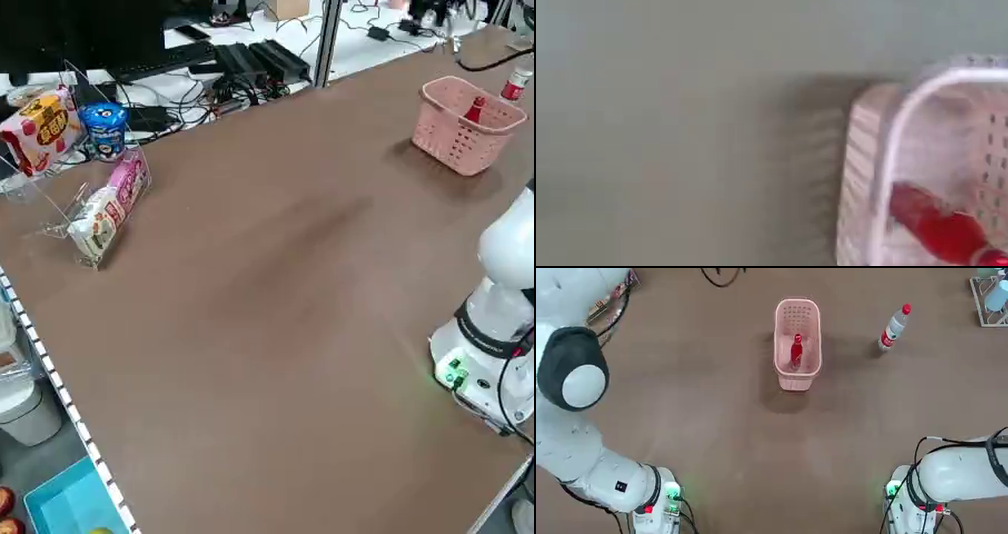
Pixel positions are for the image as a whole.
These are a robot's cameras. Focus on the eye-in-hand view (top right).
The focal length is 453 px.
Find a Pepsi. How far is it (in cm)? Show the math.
Position in the image: (949, 237)
Opposite edges: (939, 259), (966, 214)
Size in the image = √((966 − 939)² + (259 − 214)²) = 52 px
Actual size ≈ 4.9 cm
Depth = focal length × actual size ÷ size in the image = 453 × 4.9 ÷ 52 = 42.7 cm
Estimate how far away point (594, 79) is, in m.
0.495
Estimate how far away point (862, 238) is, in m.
0.383
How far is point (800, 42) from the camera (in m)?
0.492
